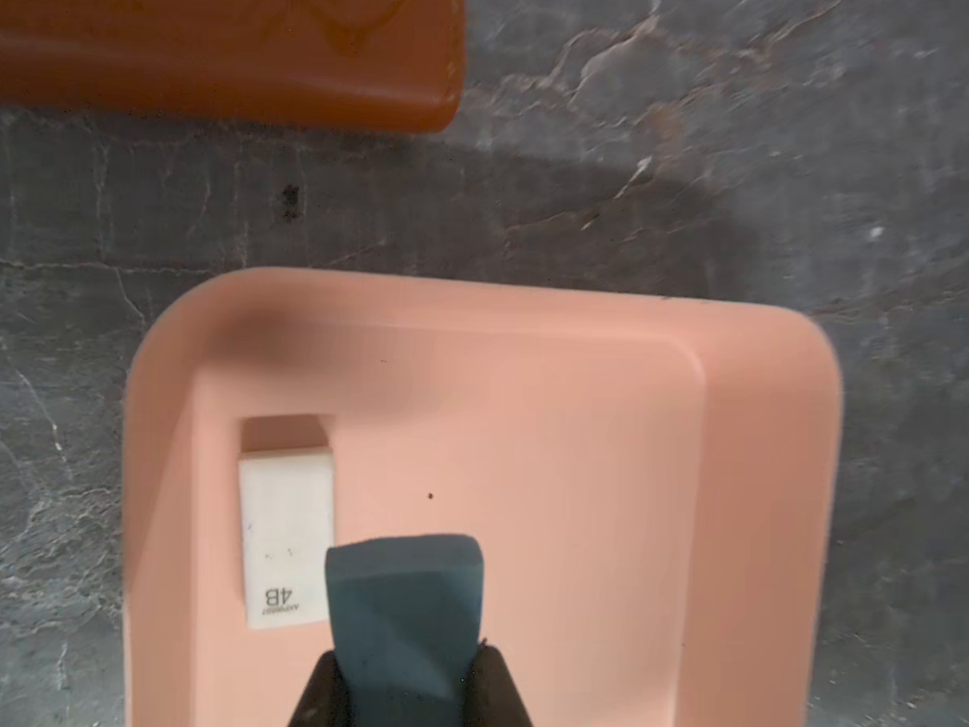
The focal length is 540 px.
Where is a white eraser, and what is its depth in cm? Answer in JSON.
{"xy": [285, 539], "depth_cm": 13.9}
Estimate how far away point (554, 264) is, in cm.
16.6
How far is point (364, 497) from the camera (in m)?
0.153
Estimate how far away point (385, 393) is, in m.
0.152
